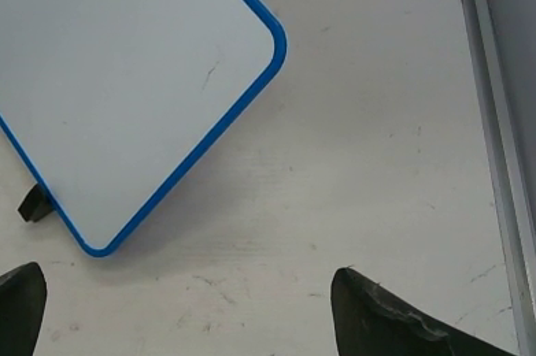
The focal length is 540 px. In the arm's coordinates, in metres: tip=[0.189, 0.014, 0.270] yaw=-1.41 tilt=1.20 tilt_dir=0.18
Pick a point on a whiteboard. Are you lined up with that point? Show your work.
Whiteboard: at (106, 36)
Where the gripper would land, going straight down: (211, 349)
Error right in the image: about -0.070 m
Error up in the image: about 0.195 m
Image right, in the arm's axes = (cos(yaw), sin(yaw)) = (cos(-1.41), sin(-1.41)) = (0.160, -0.987)
Image up, in the arm's axes = (-sin(yaw), cos(yaw)) = (0.987, 0.160)
Move = error right * image right + error up * image up = -0.070 * (0.160, -0.987) + 0.195 * (0.987, 0.160) = (0.181, 0.100) m
New position = tip + move = (0.189, 0.014) + (0.181, 0.100) = (0.370, 0.114) m
Length of the move = sqrt(0.181^2 + 0.100^2) = 0.207 m
Lined up (within 0.02 m)? 0.207 >= 0.02, so no
